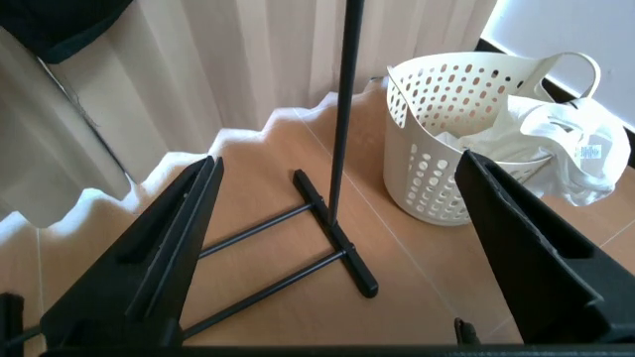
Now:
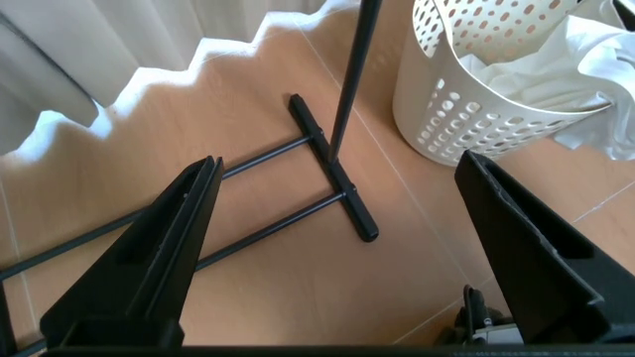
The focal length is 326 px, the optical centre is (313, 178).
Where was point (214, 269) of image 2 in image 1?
[224, 326]
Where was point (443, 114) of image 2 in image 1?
[421, 174]
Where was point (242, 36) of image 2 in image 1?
[254, 126]
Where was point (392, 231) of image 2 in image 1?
[390, 284]
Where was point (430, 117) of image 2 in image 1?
[412, 178]
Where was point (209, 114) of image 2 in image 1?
[225, 188]
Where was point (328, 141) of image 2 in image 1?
[327, 204]
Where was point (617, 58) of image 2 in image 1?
[550, 122]
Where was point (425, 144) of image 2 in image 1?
[413, 204]
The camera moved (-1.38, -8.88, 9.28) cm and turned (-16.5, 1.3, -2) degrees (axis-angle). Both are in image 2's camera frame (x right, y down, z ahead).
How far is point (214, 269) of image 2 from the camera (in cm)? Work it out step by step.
In image 1: (224, 326)
Lens distortion: small
Without the rotation = (224, 326) rotated by (16.5, -1.3, 2) degrees = (220, 221)
Shift in y = 221 − 269 = -48 px
Pixels from centre = 221 − 178 = 43 px
Depth = (focal length × move down − pixels from centre × move ahead) ÷ shift = (326 × (-8.88) − 43 × 9.28) ÷ (-48) = (-2894.88 − 399.04) ÷ (-48) = -3293.92 ÷ (-48) = 68.6 cm
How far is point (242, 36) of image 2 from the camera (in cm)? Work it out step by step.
In image 1: (254, 126)
Lens distortion: small
Without the rotation = (254, 126) rotated by (16.5, -1.3, 2) degrees = (244, 19)
Shift in y = 19 − 36 = -17 px
Pixels from centre = 19 − 178 = -159 px
Depth = (focal length × move down − pixels from centre × move ahead) ÷ shift = (326 × (-8.88) − (-159) × 9.28) ÷ (-17) = (-2894.88 − (-1475.52)) ÷ (-17) = -1419.36 ÷ (-17) = 83.5 cm
